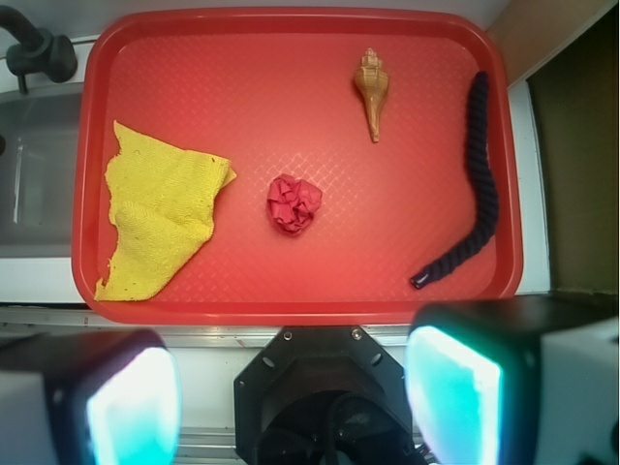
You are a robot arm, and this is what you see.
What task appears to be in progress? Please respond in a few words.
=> Possibly picking up objects
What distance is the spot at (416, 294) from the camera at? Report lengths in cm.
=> 29.4 cm
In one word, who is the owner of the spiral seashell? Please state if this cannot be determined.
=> Unknown
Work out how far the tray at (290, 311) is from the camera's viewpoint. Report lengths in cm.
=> 28.0 cm
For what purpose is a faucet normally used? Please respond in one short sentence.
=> It is normally used to dispense and control the flow of water.
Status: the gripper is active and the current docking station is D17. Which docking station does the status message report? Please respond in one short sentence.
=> The reported docking station is D17.
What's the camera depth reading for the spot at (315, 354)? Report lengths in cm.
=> 26.6 cm
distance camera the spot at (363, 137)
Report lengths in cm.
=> 30.5 cm
